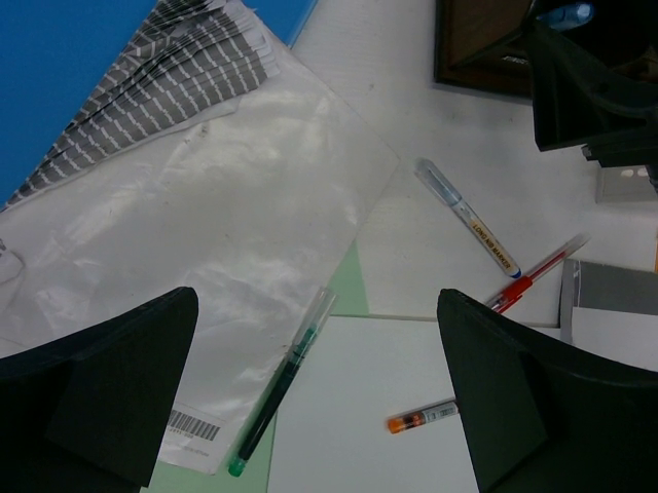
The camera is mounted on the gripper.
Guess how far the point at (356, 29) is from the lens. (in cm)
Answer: ~28.7 centimetres
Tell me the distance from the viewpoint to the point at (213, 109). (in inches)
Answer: ~8.9 inches
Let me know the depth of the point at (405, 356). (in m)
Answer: ~0.317 metres
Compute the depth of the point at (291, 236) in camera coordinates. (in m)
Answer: ~0.266 metres
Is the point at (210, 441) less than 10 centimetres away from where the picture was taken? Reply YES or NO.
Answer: NO
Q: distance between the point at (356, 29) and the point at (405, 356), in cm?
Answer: ~24.9 centimetres
